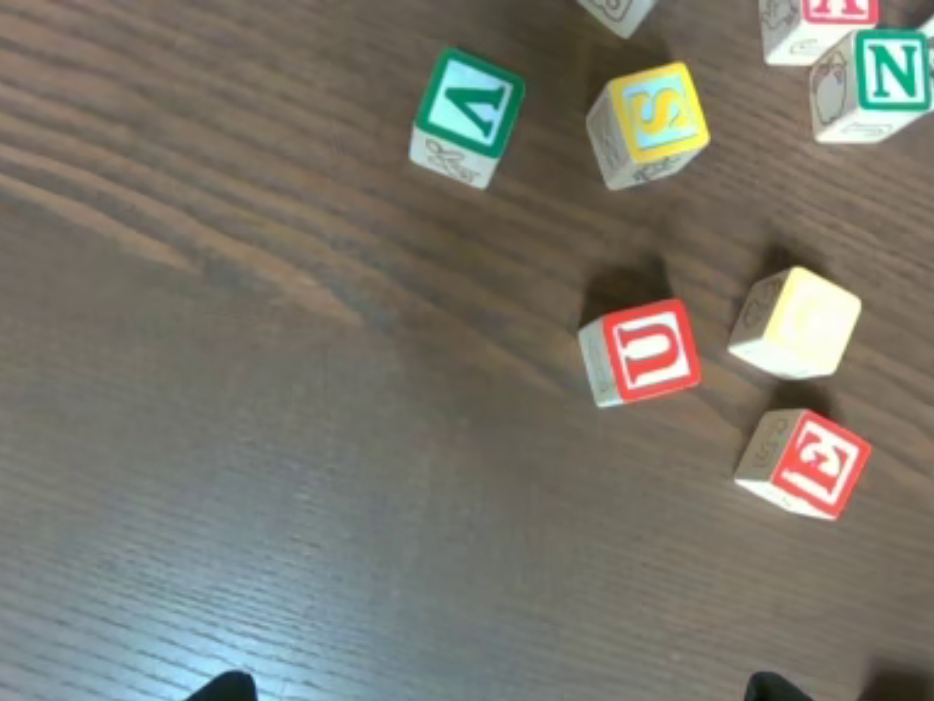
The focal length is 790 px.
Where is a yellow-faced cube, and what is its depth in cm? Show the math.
Pixel: (796, 320)
Endpoints: (746, 300), (844, 349)
Span in pixels = √((844 − 746)² + (349 − 300)²) = 110 px
Real span ≈ 3.9 cm
Distance = focal length × real span ÷ span in pixels = 790 × 3.9 ÷ 110 = 28.0 cm
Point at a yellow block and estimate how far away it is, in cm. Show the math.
Pixel: (657, 101)
Endpoints: (647, 72), (670, 154)
Span in pixels = √((670 − 647)² + (154 − 72)²) = 85 px
Real span ≈ 2.9 cm
Distance = focal length × real span ÷ span in pixels = 790 × 2.9 ÷ 85 = 27.0 cm
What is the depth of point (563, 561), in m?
0.293
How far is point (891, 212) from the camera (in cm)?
31.4
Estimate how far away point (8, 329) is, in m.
0.266
